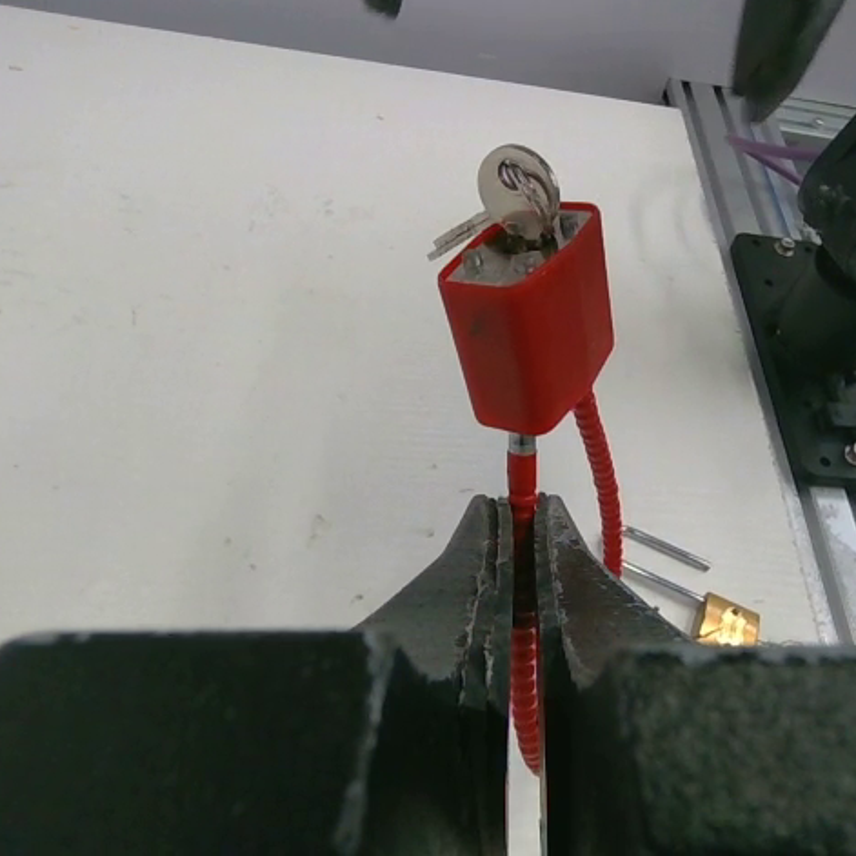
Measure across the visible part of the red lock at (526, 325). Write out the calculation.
Real span ≈ 2.9 cm
Edges: (457, 345), (608, 303)
Span in pixels = √((608 - 457)² + (345 - 303)²) = 157 px
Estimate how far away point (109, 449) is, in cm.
32.5
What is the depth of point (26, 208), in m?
0.400
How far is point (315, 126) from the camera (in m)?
0.489
